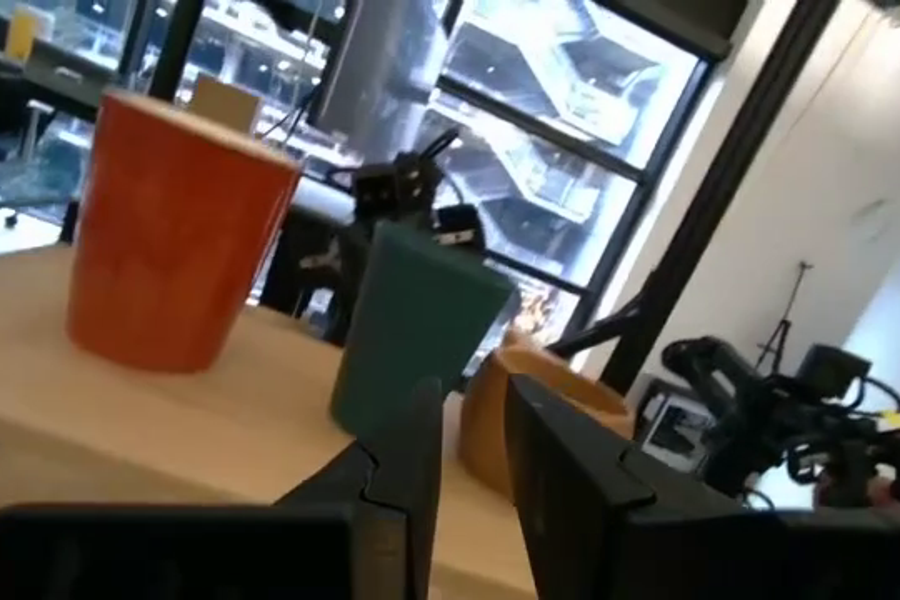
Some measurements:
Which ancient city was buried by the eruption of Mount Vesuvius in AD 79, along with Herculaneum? Pompeii was buried by that eruption.
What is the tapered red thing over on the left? It is a red cup with a pale rim.
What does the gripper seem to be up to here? It seems to be approaching the cups on the wooden surface, perhaps to pick one up.
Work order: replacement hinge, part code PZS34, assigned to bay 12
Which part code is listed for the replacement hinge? PZS34
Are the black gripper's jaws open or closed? Slightly open
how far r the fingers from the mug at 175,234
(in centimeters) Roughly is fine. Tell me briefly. The distance from the fingertips to the mug at 175,234 is 18 centimetres.
